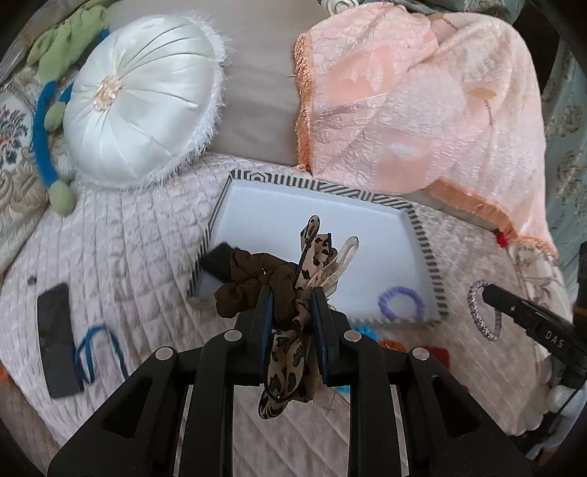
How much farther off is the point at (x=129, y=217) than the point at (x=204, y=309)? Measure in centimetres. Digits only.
6.3
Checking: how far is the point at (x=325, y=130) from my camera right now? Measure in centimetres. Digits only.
38.2
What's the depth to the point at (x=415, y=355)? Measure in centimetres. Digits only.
6.3
